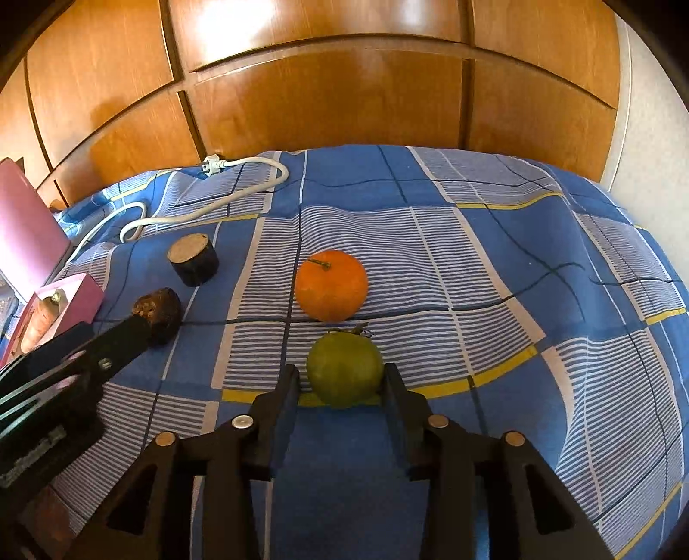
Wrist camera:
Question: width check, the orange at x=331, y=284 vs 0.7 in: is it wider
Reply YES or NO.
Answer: YES

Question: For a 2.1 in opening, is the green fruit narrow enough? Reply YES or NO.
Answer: YES

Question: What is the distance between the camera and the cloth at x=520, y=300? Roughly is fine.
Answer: roughly 6 in

